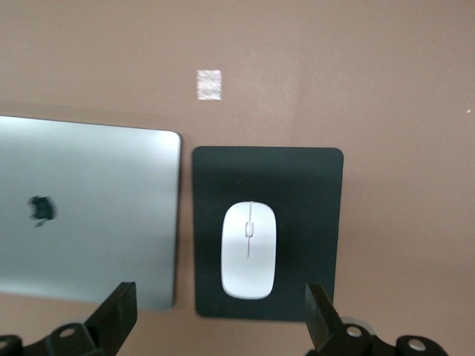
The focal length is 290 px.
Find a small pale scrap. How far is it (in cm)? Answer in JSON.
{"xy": [208, 87], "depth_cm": 30.0}
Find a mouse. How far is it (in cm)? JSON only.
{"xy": [249, 226], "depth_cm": 31.5}
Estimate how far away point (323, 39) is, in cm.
28.5
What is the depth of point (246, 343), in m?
0.349
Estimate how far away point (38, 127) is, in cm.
31.1
